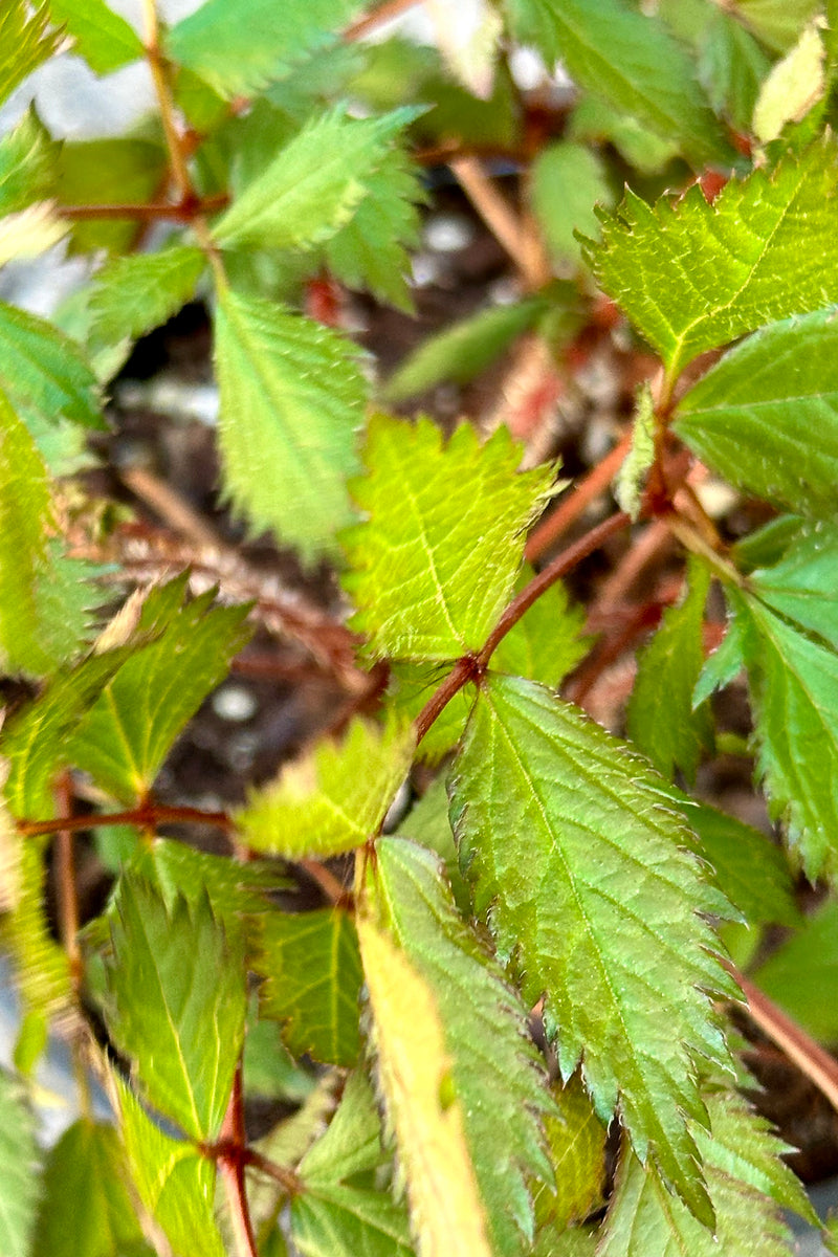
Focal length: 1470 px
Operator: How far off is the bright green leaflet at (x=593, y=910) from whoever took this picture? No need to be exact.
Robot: around 125 mm
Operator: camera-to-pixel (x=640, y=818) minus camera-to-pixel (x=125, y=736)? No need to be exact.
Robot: around -28 mm
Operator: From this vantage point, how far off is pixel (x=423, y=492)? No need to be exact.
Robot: around 120 mm
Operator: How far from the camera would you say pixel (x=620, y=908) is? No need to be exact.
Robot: around 125 mm
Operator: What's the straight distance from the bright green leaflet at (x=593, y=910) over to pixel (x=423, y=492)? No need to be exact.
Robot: around 38 mm
